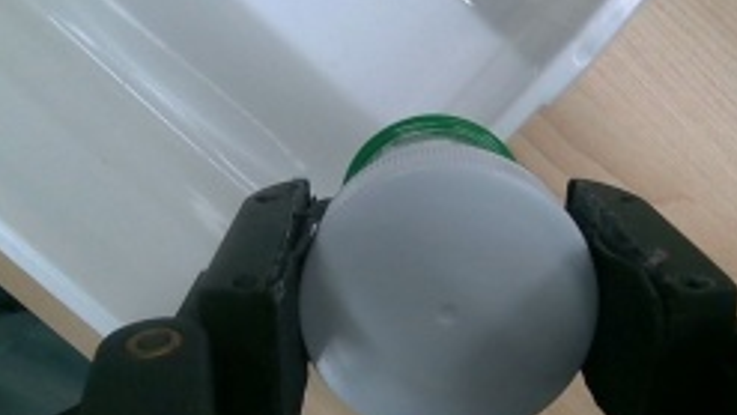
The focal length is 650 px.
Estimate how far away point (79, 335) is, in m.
0.33
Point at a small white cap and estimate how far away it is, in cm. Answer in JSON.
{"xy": [446, 282], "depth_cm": 8.4}
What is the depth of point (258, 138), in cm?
29.1
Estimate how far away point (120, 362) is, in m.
0.07
